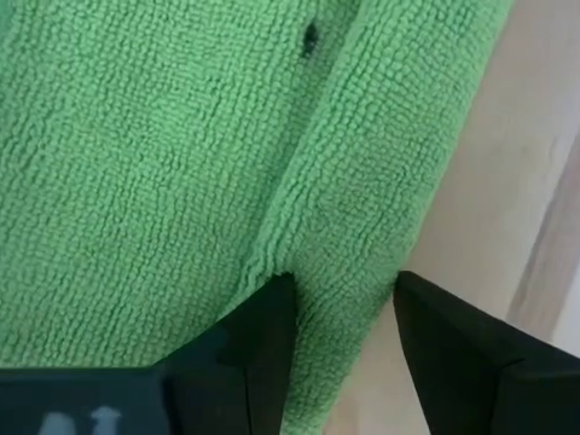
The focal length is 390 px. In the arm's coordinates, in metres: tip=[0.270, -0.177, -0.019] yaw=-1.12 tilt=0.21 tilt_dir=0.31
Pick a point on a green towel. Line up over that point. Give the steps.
Green towel: at (332, 247)
Spot straight below the gripper: (342, 289)
Error right in the picture ≈ -0.003 m
Error up in the picture ≈ 0.014 m
Picture right, in the arm's axes = (cos(yaw), sin(yaw)) = (cos(-1.12), sin(-1.12)) = (0.436, -0.900)
Picture up, in the arm's axes = (-sin(yaw), cos(yaw)) = (0.900, 0.436)
Move = error right · picture right + error up · picture up = -0.003 · (0.436, -0.900) + 0.014 · (0.900, 0.436) = (0.011, 0.009) m
Target = tip + move = (0.270, -0.177) + (0.011, 0.009) = (0.281, -0.168) m
Distance to move = √(0.011² + 0.009²) = 0.014 m
Lined up before moving (within 0.02 m)? 0.014 < 0.02, so yes
